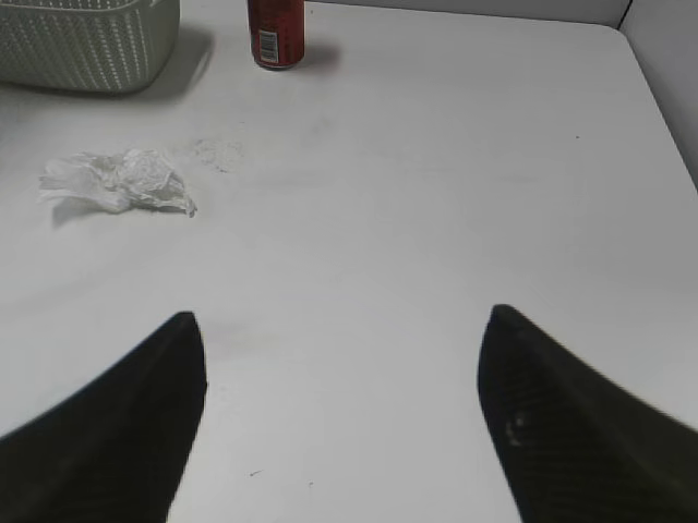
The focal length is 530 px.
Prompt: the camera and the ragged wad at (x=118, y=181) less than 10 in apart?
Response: No

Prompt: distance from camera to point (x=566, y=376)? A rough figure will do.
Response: About 9 cm

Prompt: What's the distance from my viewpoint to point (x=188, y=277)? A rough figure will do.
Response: About 37 cm

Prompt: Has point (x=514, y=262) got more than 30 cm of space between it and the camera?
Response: Yes

